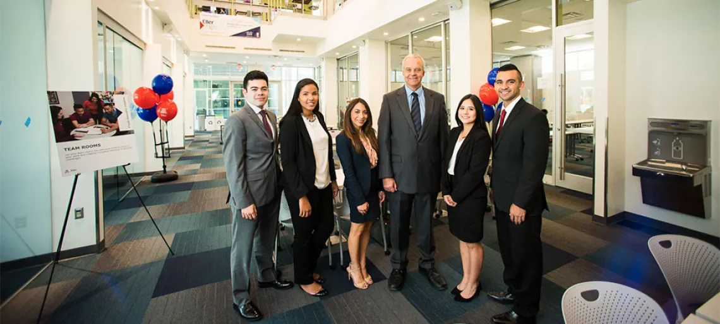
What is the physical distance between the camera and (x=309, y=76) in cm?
1723

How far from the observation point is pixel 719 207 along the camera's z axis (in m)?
3.47

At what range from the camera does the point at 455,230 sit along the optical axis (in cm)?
241

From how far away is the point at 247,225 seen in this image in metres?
2.31

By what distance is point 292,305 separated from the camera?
2.46m

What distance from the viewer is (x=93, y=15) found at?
328 centimetres

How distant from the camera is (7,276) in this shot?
2635 millimetres

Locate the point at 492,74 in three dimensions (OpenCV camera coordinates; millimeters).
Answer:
(2011, -1318, 5082)

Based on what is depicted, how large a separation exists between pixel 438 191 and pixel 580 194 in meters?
3.95

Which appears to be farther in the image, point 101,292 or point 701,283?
point 101,292

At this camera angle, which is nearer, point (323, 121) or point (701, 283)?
point (701, 283)

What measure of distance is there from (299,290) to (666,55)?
461cm

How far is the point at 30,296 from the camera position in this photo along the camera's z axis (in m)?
2.64

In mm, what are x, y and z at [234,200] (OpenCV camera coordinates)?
(-837, 257, 2244)

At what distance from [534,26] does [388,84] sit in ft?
12.8

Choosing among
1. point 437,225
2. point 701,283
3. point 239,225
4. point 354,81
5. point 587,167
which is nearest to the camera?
point 701,283

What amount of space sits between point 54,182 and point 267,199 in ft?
7.76

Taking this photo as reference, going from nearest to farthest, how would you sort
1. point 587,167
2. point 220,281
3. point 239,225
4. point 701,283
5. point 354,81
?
1. point 701,283
2. point 239,225
3. point 220,281
4. point 587,167
5. point 354,81

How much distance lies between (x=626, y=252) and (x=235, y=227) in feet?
11.8

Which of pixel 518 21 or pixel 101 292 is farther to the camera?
pixel 518 21

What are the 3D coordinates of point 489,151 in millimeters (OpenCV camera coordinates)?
(882, -73, 2295)

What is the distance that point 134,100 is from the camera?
559 cm

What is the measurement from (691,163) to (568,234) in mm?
1453
